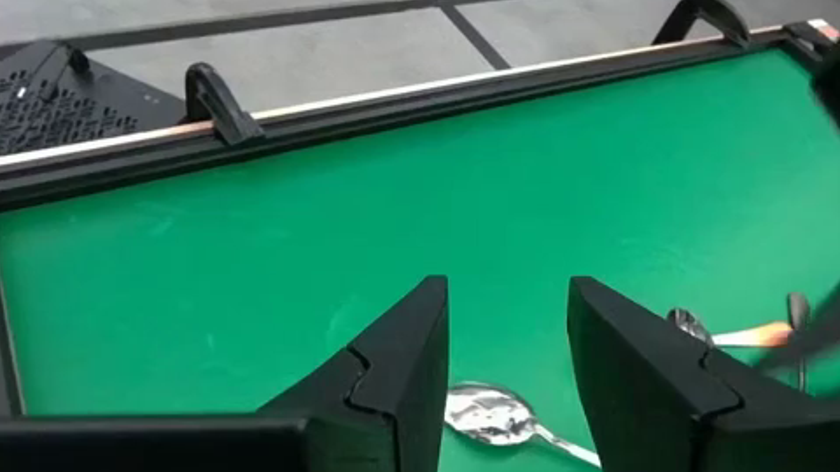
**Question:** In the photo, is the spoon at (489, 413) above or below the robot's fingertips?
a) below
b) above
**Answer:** a

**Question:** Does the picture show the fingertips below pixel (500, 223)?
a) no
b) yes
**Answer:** b

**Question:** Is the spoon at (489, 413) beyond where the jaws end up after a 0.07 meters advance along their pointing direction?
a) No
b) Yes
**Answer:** b

